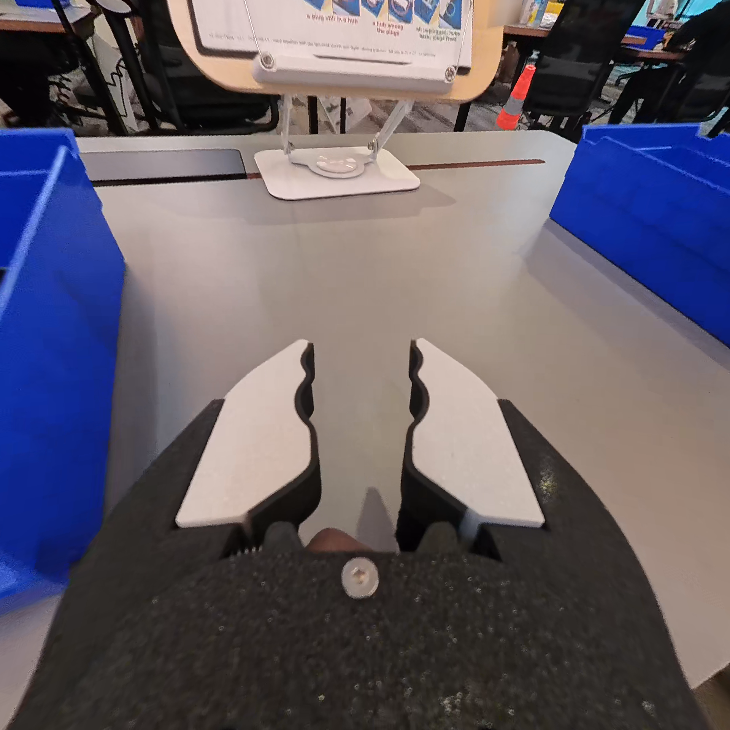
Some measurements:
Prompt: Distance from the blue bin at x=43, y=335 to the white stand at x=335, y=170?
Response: About 418mm

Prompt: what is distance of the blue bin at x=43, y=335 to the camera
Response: About 141mm

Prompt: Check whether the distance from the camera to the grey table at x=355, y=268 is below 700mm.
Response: Yes

